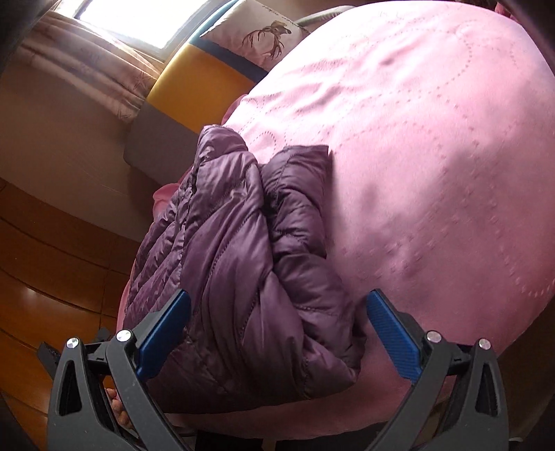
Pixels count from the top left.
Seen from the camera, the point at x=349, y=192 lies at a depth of 148 millimeters.
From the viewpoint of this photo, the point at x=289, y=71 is 330 millimeters away.
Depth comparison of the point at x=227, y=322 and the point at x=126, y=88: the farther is the point at x=126, y=88.
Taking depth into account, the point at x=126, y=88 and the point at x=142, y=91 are 117 millimeters apart.
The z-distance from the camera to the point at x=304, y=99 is 264 millimeters.
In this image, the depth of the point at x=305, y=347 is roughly 88 millimeters.
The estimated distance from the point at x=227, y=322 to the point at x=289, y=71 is 428 millimeters.
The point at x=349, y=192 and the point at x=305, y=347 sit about 110 millimeters from each other.
